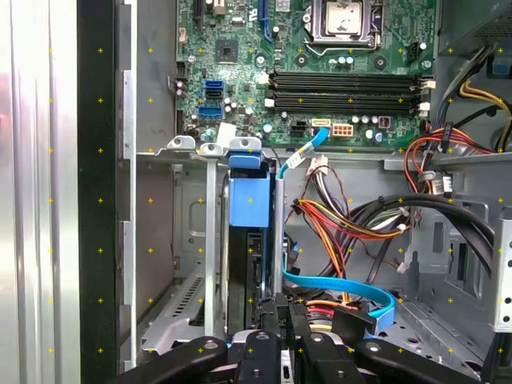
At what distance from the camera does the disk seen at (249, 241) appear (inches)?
7.0 inches
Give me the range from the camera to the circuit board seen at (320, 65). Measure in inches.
12.0 inches
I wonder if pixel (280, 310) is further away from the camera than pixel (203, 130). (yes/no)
no
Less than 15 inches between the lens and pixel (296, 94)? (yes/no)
yes
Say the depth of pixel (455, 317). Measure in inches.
10.3 inches
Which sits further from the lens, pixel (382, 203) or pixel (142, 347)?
pixel (382, 203)
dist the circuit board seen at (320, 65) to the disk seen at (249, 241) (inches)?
8.2 inches
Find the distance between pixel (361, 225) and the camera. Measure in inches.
10.8 inches
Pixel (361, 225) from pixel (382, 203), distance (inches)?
1.0 inches
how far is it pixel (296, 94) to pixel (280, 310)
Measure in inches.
8.6 inches
